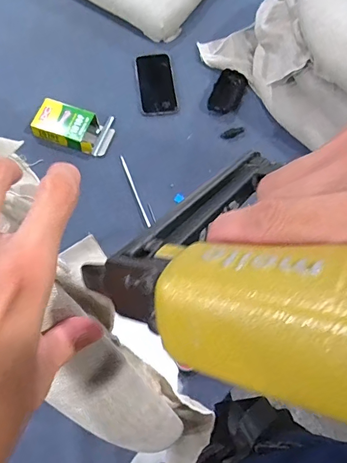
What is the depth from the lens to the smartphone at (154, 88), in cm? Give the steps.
Edge pixels: (152, 54), (161, 114)
True size parallel to the image plane ≈ 13.3 cm
Apparent size = √((161 - 152)² + (114 - 54)²) = 61 px
Focal length ≈ 410 px
Distance = focal length × true size / apparent size = 410 × 13.3 / 61 = 89.4 cm
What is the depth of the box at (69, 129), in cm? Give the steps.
Edge pixels: (34, 116), (97, 135)
True size parallel to the image plane ≈ 13.7 cm
Apparent size = √((97 - 34)² + (135 - 116)²) = 66 px
Distance = focal length × true size / apparent size = 410 × 13.7 / 66 = 85.1 cm
